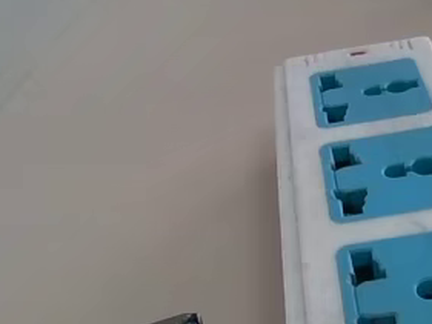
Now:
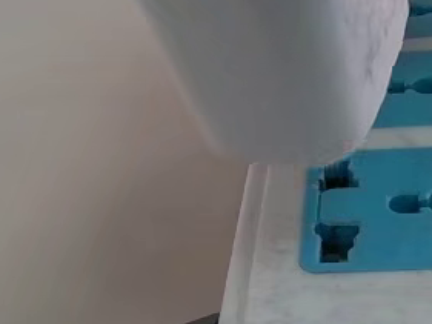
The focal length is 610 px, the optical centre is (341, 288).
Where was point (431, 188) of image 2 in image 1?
moved
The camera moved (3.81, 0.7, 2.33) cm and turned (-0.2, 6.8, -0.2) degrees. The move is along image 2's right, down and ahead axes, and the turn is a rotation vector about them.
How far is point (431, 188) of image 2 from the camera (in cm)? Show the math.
Match in image 1: it moved, so can't triangulate
Depth ≈ 10.3 cm
